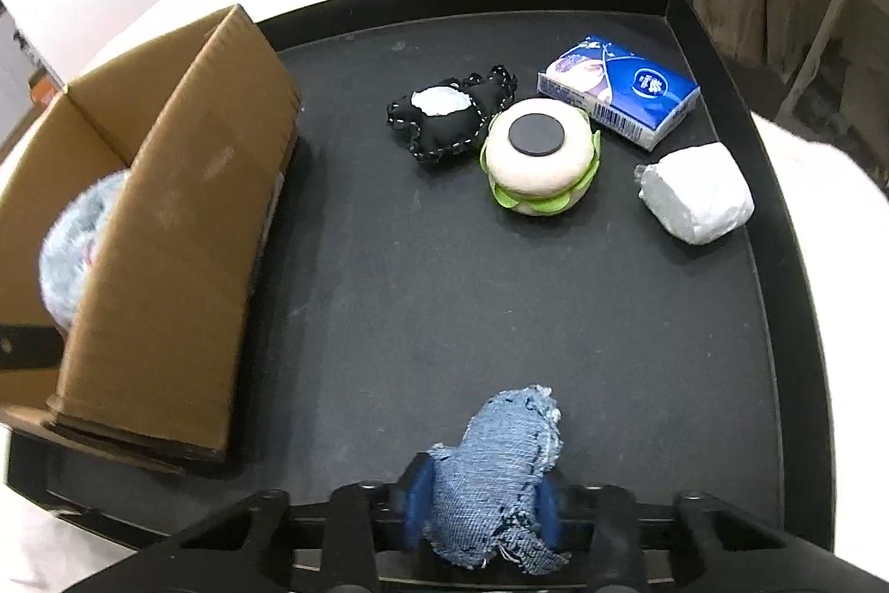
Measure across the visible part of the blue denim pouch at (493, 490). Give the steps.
Physical span: about 4.4 cm
Edge pixels: (489, 400), (496, 553)
Span in pixels = sqrt((496 - 489)^2 + (553 - 400)^2) = 153 px
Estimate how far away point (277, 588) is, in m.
0.06
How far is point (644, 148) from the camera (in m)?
0.20
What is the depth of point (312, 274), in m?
0.20
